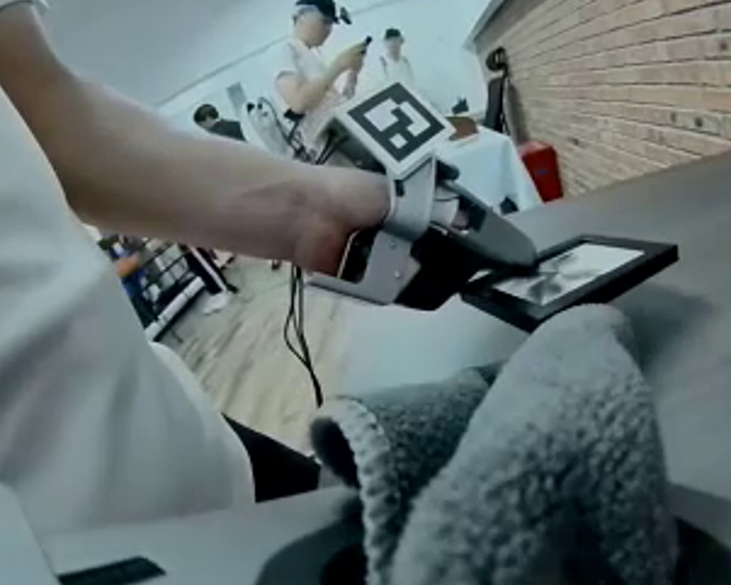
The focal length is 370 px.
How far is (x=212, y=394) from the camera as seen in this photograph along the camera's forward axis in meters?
2.286

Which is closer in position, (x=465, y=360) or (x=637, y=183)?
(x=465, y=360)

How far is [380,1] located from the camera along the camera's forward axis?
3.265 meters

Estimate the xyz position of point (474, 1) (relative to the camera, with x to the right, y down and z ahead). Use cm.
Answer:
(57.4, -201.7, 208.5)

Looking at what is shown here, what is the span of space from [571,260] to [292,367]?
195.2cm

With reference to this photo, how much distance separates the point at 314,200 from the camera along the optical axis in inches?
10.04

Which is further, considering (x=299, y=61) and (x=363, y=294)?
(x=299, y=61)

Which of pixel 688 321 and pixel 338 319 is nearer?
pixel 688 321

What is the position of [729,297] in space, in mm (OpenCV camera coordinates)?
(323, 6, 222)

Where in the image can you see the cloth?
[528, 474]

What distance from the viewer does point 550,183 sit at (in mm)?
1918

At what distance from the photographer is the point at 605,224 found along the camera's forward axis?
43.9cm

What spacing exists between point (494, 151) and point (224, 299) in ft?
10.246

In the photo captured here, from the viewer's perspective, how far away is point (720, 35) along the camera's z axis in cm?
41.0

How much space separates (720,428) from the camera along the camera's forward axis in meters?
0.152

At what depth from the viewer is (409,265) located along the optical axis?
0.896 ft

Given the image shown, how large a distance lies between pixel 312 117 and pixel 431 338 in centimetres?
144.0

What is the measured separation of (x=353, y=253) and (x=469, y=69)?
12.944 feet
